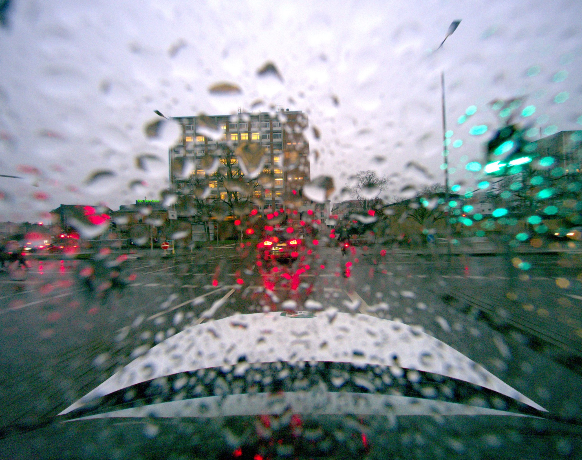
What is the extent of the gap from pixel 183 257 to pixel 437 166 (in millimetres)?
18542

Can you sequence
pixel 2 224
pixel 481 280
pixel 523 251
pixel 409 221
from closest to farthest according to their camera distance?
1. pixel 481 280
2. pixel 523 251
3. pixel 409 221
4. pixel 2 224

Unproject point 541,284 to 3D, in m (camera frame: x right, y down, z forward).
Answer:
(5.88, 1.32, 5.21)

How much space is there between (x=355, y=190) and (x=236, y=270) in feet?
181

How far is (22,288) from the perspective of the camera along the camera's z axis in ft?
40.2

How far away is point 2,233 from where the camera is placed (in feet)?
150

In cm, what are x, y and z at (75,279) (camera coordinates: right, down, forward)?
(-259, 59, 257)

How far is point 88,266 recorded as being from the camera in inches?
104

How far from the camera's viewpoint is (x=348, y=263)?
12126 mm

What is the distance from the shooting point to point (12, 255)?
478 inches

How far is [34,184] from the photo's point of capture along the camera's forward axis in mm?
14523

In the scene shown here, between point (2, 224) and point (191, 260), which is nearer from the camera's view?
point (191, 260)

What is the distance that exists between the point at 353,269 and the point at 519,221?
167ft

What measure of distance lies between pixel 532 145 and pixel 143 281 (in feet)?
68.8

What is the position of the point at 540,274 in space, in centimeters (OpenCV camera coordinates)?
(728, 135, 645)

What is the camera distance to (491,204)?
6711 centimetres

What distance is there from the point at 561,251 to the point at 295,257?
13.5 m

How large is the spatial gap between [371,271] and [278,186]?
6194cm

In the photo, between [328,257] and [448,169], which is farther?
[328,257]

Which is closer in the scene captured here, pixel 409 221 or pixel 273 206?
pixel 409 221

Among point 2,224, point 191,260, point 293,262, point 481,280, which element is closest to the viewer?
point 481,280

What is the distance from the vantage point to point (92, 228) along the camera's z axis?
4436cm

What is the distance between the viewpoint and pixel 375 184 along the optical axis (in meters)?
56.9
